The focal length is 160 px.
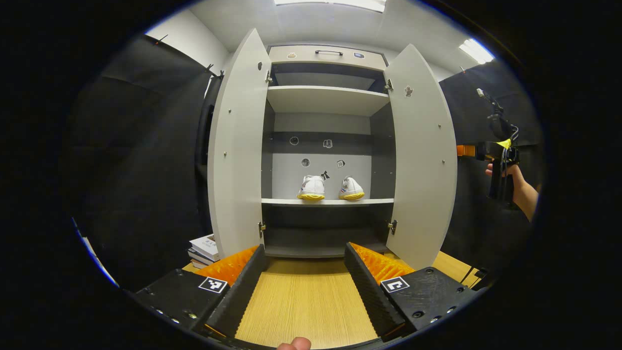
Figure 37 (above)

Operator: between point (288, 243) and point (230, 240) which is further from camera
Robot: point (288, 243)
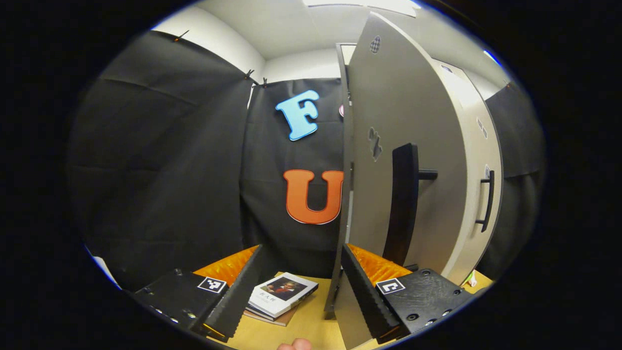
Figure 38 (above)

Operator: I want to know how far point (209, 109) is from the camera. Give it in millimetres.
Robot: around 572 millimeters
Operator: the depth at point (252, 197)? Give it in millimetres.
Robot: around 822 millimeters
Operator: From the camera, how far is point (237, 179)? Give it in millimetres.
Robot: around 801 millimeters
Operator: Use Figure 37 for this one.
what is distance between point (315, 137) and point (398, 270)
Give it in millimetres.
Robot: around 586 millimeters
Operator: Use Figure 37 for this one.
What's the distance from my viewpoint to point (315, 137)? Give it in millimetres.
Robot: around 613 millimeters
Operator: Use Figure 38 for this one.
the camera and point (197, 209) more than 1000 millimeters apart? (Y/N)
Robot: N
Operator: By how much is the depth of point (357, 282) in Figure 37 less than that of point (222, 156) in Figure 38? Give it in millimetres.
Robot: 594 millimeters
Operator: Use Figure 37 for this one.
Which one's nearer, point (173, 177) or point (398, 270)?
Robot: point (398, 270)
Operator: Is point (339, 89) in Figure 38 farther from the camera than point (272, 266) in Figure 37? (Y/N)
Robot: Y
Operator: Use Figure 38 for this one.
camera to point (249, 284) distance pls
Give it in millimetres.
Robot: around 84 millimeters
